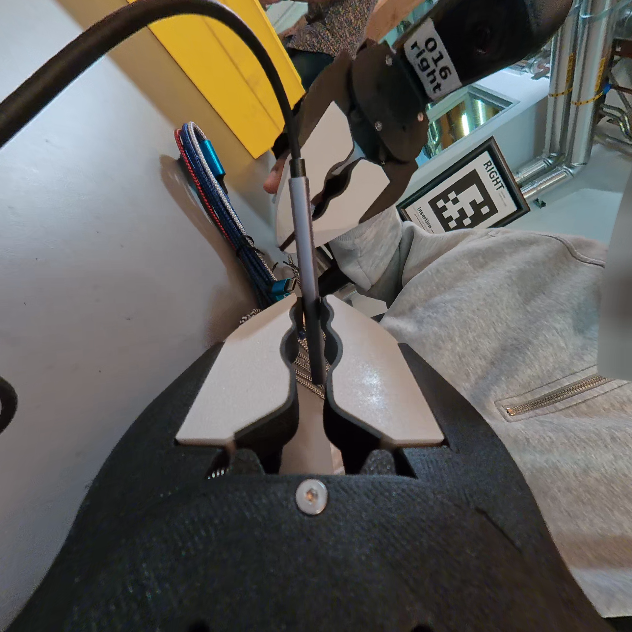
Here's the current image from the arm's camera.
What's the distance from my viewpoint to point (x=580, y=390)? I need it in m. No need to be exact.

0.26 metres

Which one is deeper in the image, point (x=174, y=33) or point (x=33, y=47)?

point (x=174, y=33)

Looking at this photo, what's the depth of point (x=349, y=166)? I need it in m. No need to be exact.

0.18 metres

